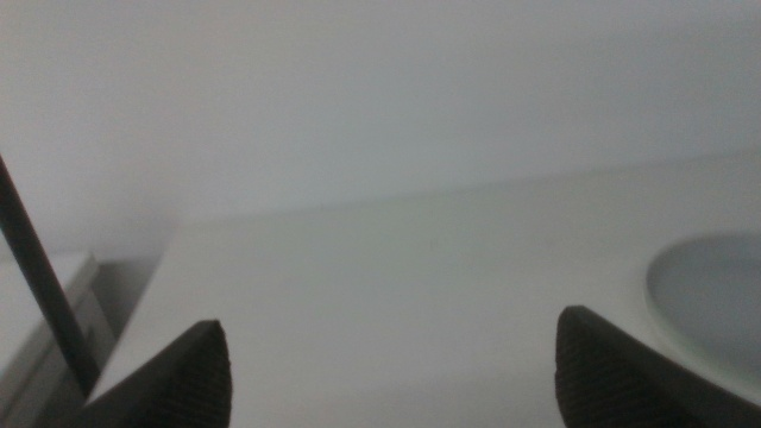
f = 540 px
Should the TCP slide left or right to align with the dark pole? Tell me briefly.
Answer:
Left.
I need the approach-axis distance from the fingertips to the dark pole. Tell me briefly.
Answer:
Close to 0.233 m.
